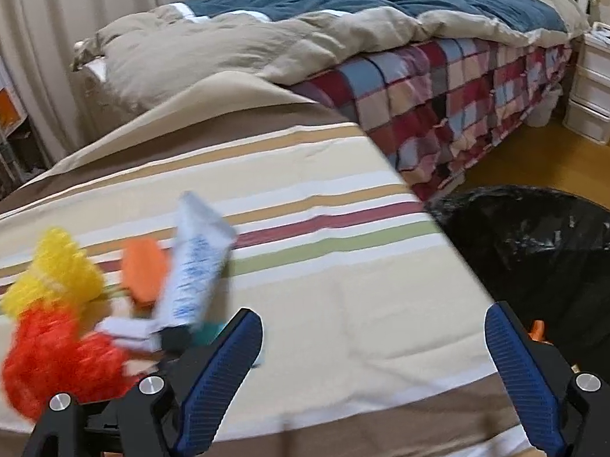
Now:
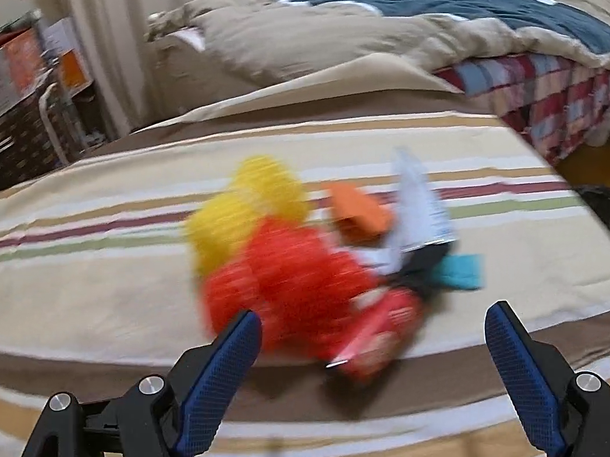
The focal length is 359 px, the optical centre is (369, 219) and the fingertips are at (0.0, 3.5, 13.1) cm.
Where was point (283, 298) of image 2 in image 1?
[36, 386]
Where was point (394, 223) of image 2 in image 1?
[163, 290]
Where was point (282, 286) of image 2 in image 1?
[34, 374]
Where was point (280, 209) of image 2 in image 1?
[67, 282]
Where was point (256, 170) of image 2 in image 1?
[49, 244]
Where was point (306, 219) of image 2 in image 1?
[103, 285]
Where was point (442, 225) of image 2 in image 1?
[186, 301]
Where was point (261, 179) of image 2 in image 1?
[53, 253]
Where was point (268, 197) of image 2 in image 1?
[58, 272]
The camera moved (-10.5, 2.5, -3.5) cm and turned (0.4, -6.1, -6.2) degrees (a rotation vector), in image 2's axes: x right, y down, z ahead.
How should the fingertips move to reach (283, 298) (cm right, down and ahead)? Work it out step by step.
In image 1: (36, 386)
Lens distortion: too large to triangulate
Depth: about 14.0 cm
Right of the camera: about -3.5 cm
Down from the camera: about 3.2 cm
Offset = (right, down, depth) - fingertips = (-3.5, 3.2, 14.0) - (0.0, 3.5, 13.1) = (-3.5, -0.3, 0.9) cm
If I closed now, would that point be between the fingertips? maybe
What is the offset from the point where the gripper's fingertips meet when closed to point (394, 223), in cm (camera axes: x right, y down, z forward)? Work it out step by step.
In image 1: (163, 290)
Lens distortion: too large to triangulate
Depth: about 20.5 cm
Right of the camera = (x - centre x) * depth / focal length = (394 - 369) * 20.5 / 359 = 1.4 cm
Down from the camera = (y - centre y) * depth / focal length = (223 - 219) * 20.5 / 359 = 0.2 cm
Offset = (right, down, depth) - fingertips = (1.4, 0.2, 20.5) - (0.0, 3.5, 13.1) = (1.4, -3.3, 7.4) cm
If I closed now, would that point be between the fingertips? no
